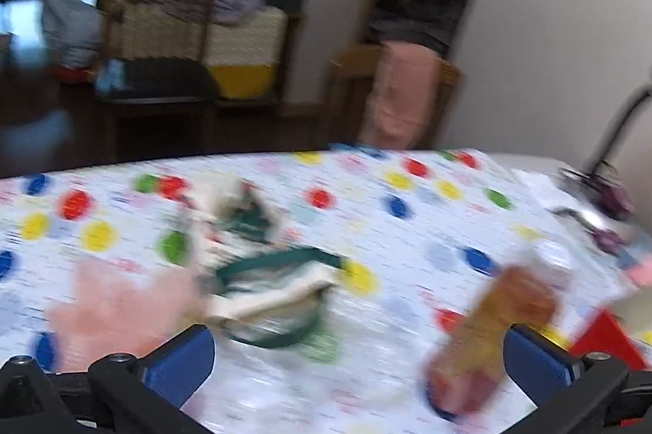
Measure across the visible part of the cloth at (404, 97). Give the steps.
Actual span ≈ 17.1 cm
Edges: (371, 90), (433, 104)
Span in pixels = √((433 - 371)² + (104 - 90)²) = 64 px
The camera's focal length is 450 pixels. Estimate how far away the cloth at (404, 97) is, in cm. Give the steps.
Distance = focal length × actual span / span in pixels = 450 × 17.1 / 64 = 120.2 cm
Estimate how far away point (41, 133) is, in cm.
158.9
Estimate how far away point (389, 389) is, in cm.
36.9
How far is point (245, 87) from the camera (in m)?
1.831
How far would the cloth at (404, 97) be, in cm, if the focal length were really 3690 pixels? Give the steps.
Distance = focal length × actual span / span in pixels = 3690 × 17.1 / 64 = 985.9 cm
